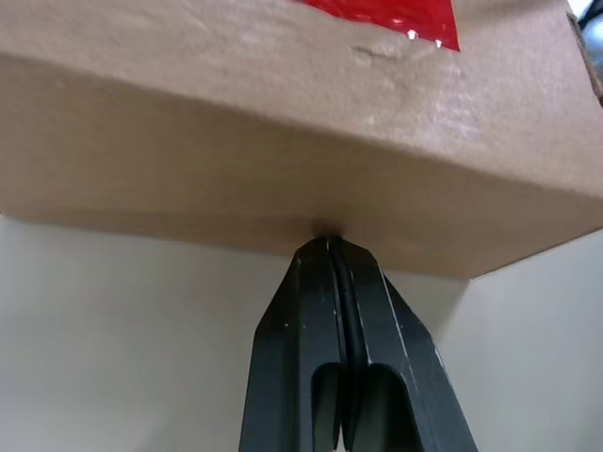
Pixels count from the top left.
### Quick one: depth of pixel [204, 40] (m)? Round it. Format: JSON
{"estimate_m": 0.06}

### Is distance camera to pixel [502, 104] smaller than 0.1 metres? Format: JSON
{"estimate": true}

### What's the depth to pixel [468, 56] (m)? Round it. Format: JSON
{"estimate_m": 0.08}

### What's the camera depth reading for pixel [541, 147] (m)? Round it. Format: JSON
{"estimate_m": 0.07}

